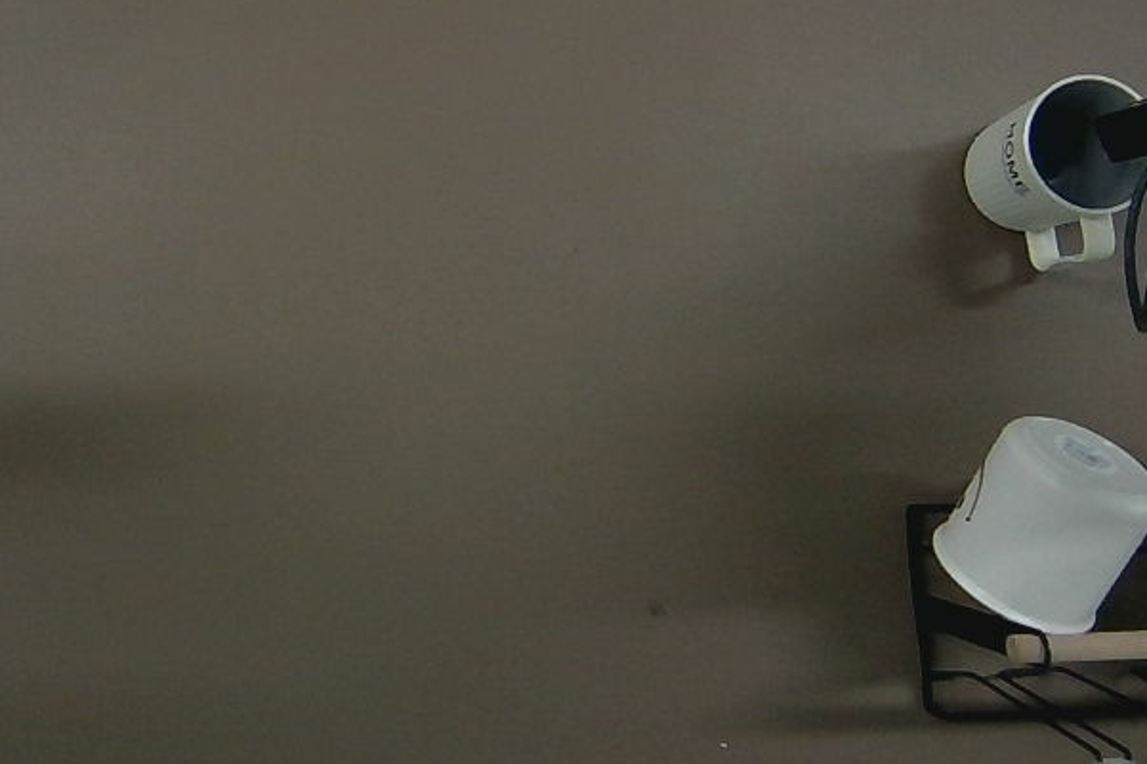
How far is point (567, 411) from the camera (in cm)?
84.5
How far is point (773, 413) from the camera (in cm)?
84.7
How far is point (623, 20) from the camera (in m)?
0.88
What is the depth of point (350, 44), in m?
0.88
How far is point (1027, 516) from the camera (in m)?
0.70
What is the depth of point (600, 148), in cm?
86.8
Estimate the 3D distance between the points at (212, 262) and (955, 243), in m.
0.49
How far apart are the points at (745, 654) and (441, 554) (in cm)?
20.3
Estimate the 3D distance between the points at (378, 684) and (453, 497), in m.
0.13
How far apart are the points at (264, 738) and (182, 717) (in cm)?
5.4
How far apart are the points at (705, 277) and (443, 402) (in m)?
0.19
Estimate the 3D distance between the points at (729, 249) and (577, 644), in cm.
27.3
